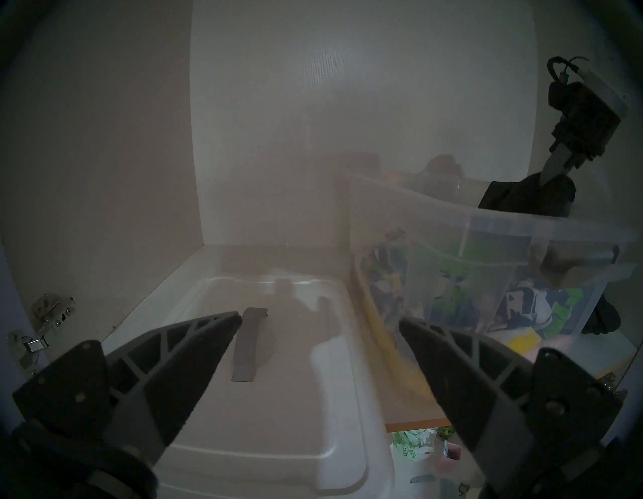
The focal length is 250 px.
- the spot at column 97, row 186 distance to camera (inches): 11.7
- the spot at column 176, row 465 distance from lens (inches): 6.7
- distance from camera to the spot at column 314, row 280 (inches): 19.3
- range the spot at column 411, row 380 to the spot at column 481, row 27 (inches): 33.1
